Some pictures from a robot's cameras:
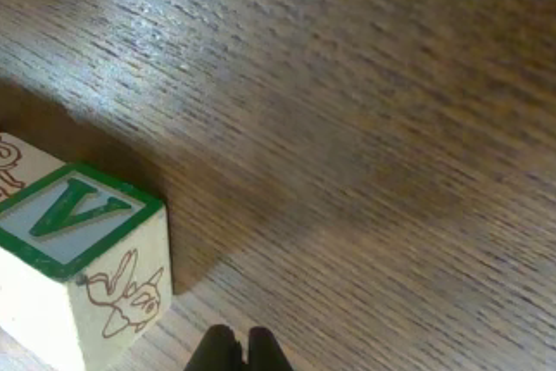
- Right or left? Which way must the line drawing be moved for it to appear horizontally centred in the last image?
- right
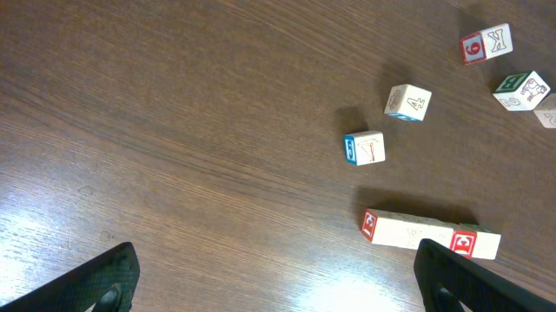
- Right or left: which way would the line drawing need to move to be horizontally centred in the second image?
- left
